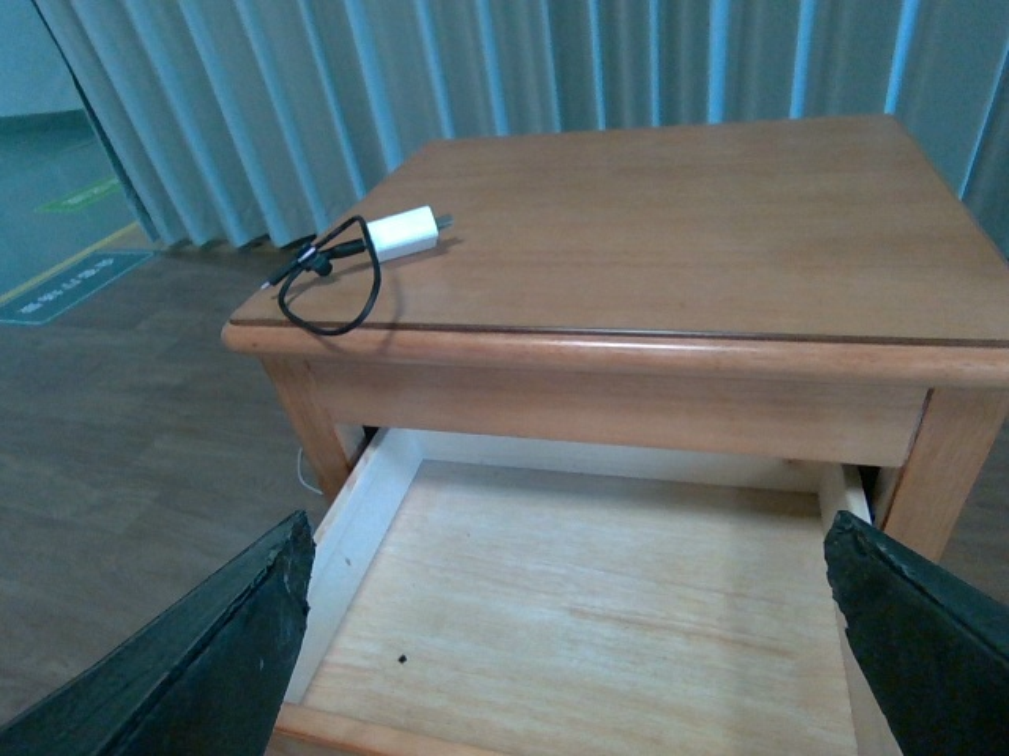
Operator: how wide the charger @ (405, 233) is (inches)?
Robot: 1.1 in
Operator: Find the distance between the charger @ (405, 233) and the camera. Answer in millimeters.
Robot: 441 mm
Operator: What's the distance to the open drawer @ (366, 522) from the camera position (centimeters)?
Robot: 48.2 cm
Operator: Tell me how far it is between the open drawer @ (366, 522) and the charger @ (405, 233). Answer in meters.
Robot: 0.219 m
